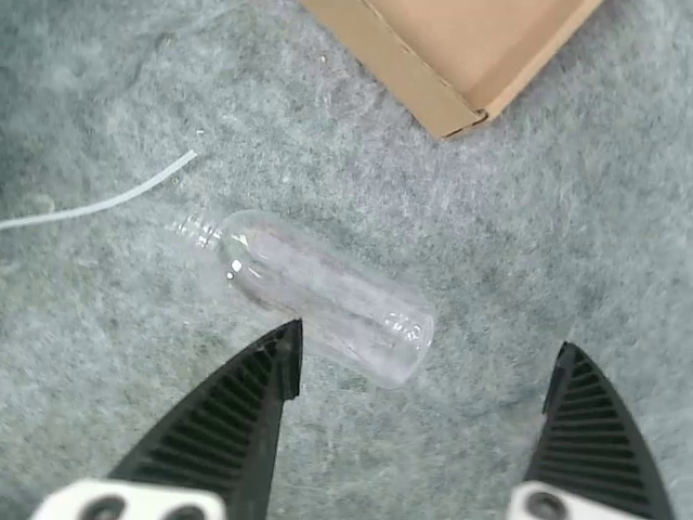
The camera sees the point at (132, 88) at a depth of 20.7 cm.
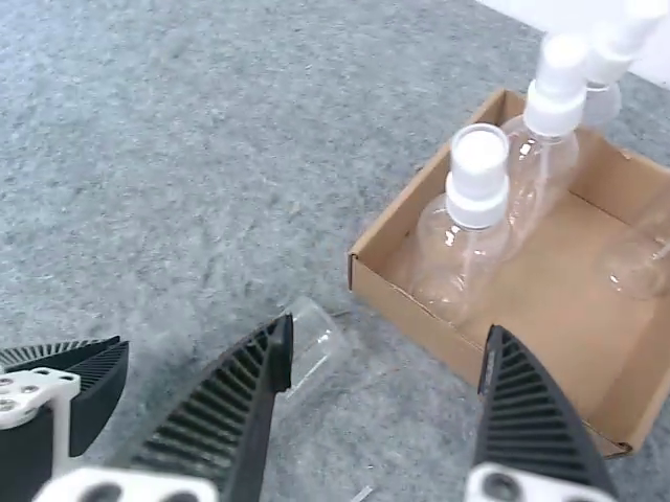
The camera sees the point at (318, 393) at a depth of 26.6 cm.
